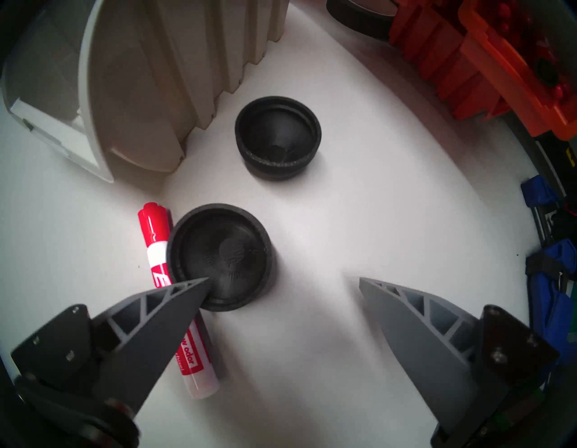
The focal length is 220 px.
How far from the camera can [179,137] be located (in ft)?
0.500

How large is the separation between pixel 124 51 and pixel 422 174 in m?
0.216

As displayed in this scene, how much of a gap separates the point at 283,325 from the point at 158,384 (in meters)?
0.088

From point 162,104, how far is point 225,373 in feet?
0.529

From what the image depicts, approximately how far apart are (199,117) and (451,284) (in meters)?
0.231

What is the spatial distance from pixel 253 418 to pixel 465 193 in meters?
0.248

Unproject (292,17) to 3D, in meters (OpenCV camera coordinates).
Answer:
(0.010, -0.245, 0.225)

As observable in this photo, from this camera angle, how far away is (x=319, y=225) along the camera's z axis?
6.23 inches

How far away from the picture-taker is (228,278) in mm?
123

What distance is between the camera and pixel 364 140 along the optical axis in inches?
7.21

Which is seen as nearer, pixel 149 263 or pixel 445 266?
pixel 149 263

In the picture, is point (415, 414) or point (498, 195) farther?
point (498, 195)

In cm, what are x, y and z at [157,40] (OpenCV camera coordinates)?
(-5.9, -8.4, 8.4)

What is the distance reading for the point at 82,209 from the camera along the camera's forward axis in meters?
0.141

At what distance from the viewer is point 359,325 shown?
0.467 feet

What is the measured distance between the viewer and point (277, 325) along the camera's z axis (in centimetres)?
13.7

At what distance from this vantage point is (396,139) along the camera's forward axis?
188 mm

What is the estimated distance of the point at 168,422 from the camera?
11.2cm

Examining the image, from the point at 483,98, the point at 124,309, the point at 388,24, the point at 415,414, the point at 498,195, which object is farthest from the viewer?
the point at 388,24

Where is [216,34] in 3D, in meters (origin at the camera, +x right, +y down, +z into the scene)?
(-0.043, -0.119, 0.121)

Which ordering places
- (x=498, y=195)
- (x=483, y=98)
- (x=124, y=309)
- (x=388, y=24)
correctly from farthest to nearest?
1. (x=388, y=24)
2. (x=498, y=195)
3. (x=483, y=98)
4. (x=124, y=309)

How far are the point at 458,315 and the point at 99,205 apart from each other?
21.4cm

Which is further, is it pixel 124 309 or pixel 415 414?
pixel 415 414
